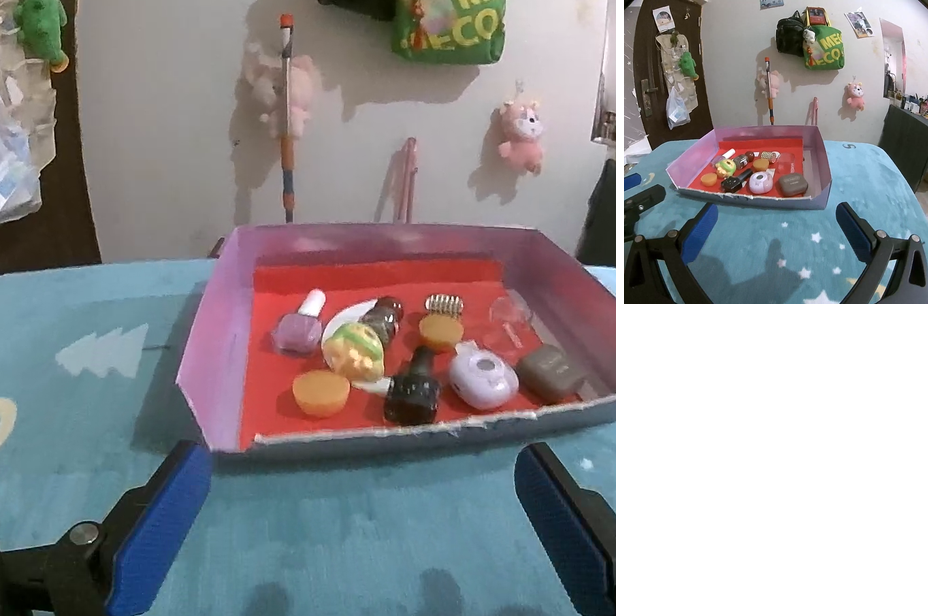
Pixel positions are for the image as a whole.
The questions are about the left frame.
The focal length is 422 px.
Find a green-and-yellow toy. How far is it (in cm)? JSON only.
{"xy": [355, 351], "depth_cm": 28.8}
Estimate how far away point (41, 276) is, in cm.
43.5
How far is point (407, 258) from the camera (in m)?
0.414
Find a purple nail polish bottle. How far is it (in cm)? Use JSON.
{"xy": [296, 330], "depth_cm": 32.8}
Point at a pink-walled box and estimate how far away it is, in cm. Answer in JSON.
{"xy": [218, 333], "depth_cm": 29.3}
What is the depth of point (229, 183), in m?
1.225
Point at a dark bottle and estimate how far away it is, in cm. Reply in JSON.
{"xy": [413, 391], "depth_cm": 27.1}
